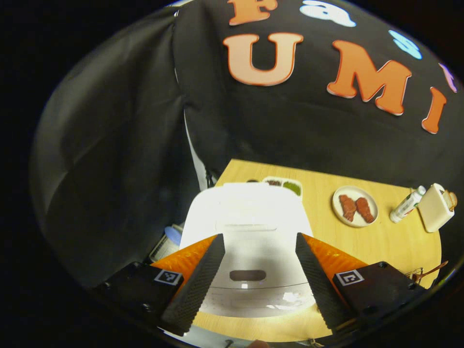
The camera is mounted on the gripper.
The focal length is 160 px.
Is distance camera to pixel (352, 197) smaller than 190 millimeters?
no
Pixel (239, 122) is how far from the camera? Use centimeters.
roughly 73.1 centimeters
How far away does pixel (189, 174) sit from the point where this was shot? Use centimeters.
roughly 103.8 centimeters
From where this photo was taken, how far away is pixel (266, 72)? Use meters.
roughly 0.490 meters
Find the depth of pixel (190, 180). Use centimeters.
roughly 105.6 centimeters
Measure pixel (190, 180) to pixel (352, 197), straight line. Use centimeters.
roughly 96.8 centimeters
